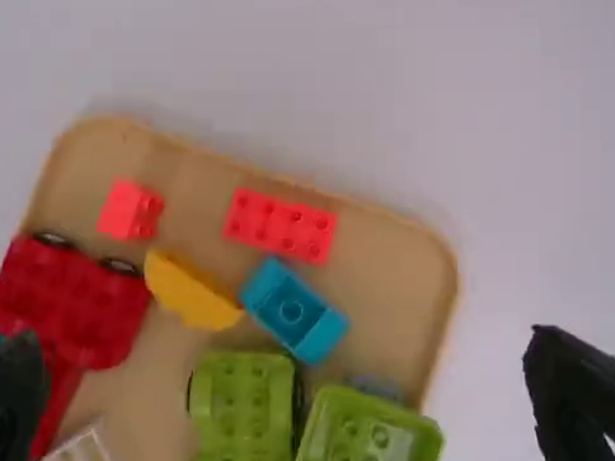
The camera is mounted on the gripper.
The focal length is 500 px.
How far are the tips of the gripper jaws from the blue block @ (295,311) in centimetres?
about 19.2 cm

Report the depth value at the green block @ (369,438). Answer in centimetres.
about 25.3 cm

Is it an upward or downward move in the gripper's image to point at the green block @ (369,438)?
down

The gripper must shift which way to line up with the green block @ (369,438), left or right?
right

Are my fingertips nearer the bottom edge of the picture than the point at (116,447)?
no

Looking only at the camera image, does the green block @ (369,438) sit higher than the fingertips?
no

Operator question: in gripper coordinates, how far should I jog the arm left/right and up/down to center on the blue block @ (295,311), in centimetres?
right: 0.5 cm, then down: 12.1 cm

